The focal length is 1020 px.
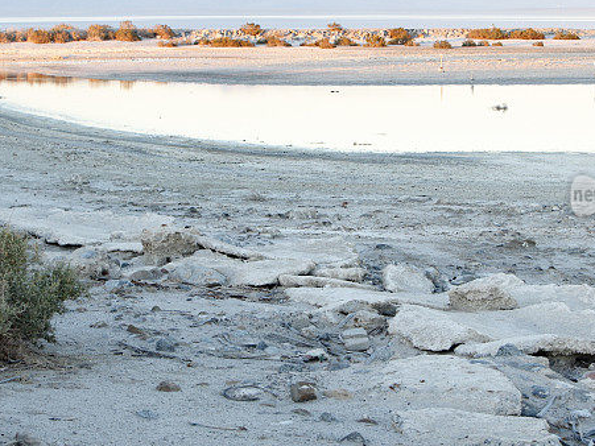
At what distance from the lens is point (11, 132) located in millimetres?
20466

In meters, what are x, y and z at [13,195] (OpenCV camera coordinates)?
(-3.53, -0.34, 12.82)

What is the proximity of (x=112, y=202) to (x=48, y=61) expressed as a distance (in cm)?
3315

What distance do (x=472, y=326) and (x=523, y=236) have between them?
425cm

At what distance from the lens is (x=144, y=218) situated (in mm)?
10395

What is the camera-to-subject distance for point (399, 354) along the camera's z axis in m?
6.22

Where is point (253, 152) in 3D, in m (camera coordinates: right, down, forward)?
(-0.77, -1.25, 18.05)

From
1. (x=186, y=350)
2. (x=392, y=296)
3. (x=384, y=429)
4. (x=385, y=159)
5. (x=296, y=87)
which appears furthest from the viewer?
(x=296, y=87)

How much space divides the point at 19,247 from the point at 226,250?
2768 mm

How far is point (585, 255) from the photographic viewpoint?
32.8 feet

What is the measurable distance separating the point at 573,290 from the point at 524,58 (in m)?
33.1

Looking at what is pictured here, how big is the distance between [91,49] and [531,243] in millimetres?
43414

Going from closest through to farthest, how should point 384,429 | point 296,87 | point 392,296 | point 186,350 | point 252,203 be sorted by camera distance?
1. point 384,429
2. point 186,350
3. point 392,296
4. point 252,203
5. point 296,87

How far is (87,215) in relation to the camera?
10.5 meters

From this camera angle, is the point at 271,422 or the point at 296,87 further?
the point at 296,87

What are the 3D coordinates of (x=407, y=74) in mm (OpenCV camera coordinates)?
(3695, -5009, 34078)

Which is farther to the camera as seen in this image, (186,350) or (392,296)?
(392,296)

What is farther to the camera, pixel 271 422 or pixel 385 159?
pixel 385 159

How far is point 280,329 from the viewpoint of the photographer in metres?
6.84

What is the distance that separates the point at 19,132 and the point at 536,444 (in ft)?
56.8

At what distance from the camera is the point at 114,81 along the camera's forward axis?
34.9 m

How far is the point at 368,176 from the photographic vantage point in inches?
600

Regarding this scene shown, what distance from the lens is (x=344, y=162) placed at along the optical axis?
16681 millimetres
